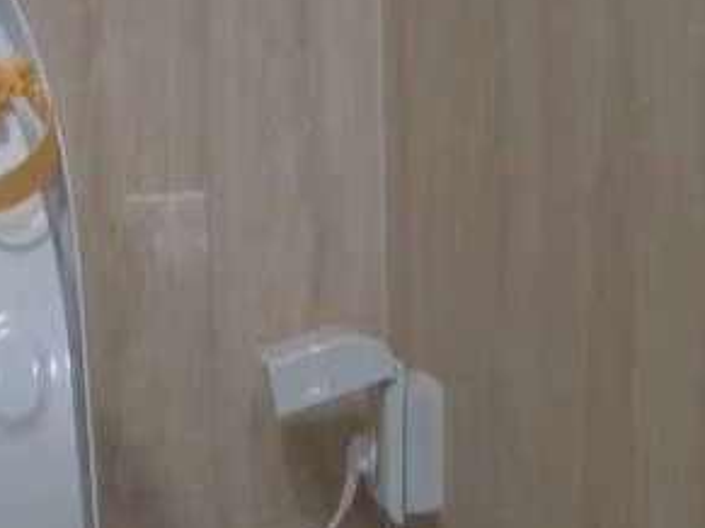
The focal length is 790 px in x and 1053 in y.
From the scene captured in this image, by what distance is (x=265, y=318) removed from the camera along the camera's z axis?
73.7 centimetres

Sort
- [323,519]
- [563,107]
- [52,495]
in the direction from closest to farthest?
[52,495] < [563,107] < [323,519]

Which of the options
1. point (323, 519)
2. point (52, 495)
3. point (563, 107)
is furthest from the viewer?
point (323, 519)

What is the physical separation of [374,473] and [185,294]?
217mm

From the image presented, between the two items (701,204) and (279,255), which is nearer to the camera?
(701,204)

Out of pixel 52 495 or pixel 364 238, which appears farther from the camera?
pixel 364 238

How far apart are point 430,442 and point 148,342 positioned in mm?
265

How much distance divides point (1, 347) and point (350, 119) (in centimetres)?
47.0

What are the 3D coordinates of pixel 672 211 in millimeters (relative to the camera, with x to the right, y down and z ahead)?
(176, -20, 459)

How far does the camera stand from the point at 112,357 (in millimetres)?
699

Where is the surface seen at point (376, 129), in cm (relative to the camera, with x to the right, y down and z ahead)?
(2.1, -9.6, 78.2)

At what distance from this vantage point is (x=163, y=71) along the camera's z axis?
0.737 metres

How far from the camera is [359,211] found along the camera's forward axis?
770mm

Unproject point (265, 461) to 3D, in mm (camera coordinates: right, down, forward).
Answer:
(-83, 140, 723)

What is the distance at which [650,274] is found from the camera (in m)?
0.476

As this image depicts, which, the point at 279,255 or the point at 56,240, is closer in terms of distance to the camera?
the point at 56,240

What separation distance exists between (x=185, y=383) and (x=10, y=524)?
0.380m

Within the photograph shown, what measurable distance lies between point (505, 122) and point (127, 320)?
35.6 cm

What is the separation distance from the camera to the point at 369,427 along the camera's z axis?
0.738 m

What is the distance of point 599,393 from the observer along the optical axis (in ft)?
1.724

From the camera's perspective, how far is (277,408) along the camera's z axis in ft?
2.190

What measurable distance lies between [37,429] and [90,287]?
372 mm

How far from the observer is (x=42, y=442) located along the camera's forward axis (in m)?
0.344
